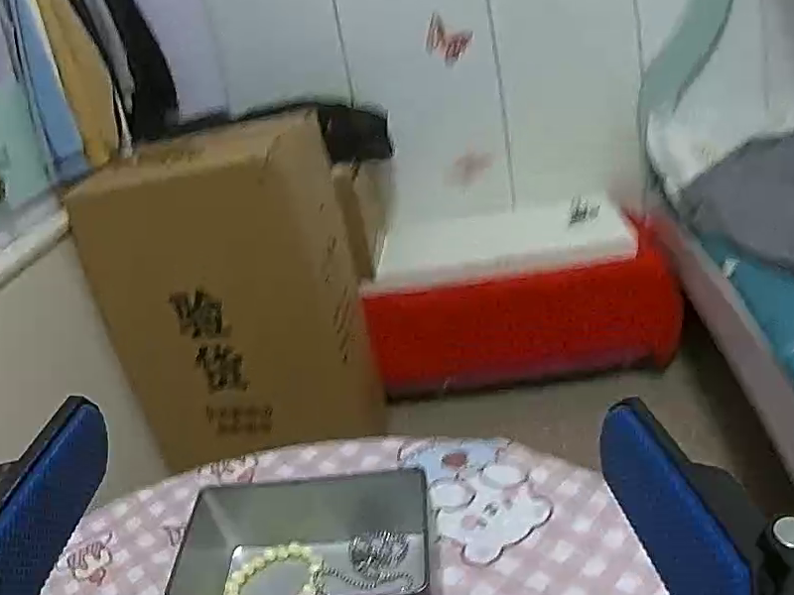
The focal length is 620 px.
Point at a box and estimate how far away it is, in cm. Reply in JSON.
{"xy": [360, 182], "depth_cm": 144.0}
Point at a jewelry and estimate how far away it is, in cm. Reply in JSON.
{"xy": [311, 558], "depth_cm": 35.8}
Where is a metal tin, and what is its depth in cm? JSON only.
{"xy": [233, 523], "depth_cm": 36.8}
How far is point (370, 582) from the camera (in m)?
0.332
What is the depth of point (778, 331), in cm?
83.7
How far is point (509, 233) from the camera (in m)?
1.514
